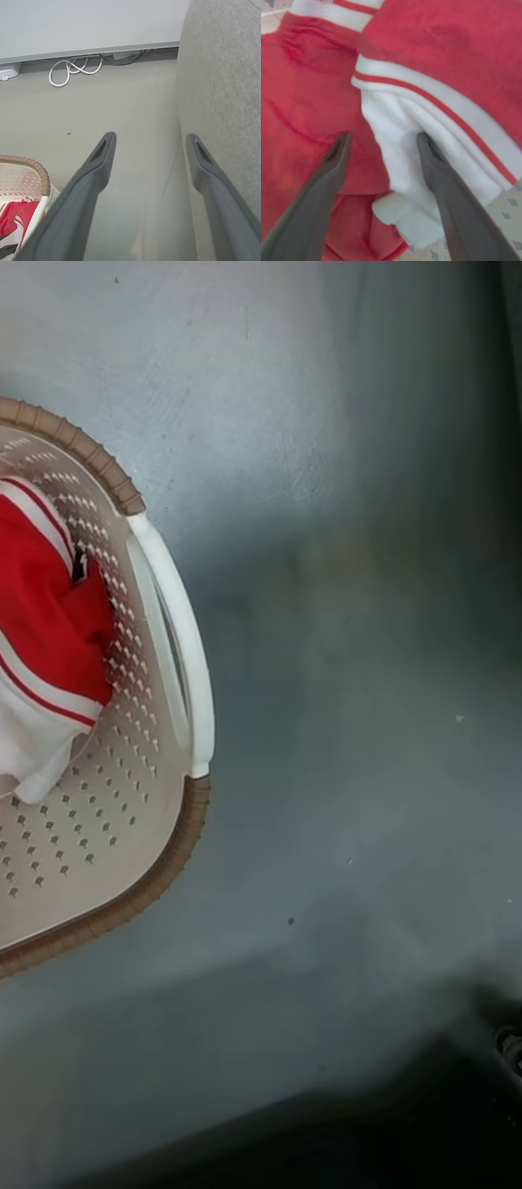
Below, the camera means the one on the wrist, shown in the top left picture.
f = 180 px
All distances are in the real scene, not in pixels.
From the point at <161, 249> to the point at <241, 167> it is 29.0 cm.
From the white adapter located at <5, 70> to the point at <161, 164> it is 68.0 cm.
From the point at <165, 46> to the point at <130, 231> it is 56.8 cm.
From the point at <38, 39> to the point at <156, 102> it is 43.6 cm.
Between the point at <38, 39> and the white adapter located at <5, 70>, the nearer to the camera turns out to be the point at <38, 39>.
Along the camera's viewing axis, the point at <241, 167> is 10.4 cm out.
